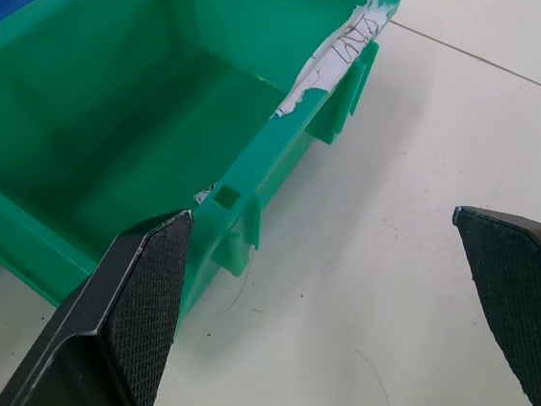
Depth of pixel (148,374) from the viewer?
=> About 6.9 centimetres
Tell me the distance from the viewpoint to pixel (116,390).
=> About 6.1 centimetres
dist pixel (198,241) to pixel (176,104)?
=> About 14.0 centimetres
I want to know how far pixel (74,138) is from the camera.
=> About 19.4 centimetres
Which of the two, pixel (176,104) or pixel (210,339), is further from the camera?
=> Pixel (176,104)
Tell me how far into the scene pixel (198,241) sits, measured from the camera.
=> About 11.3 centimetres
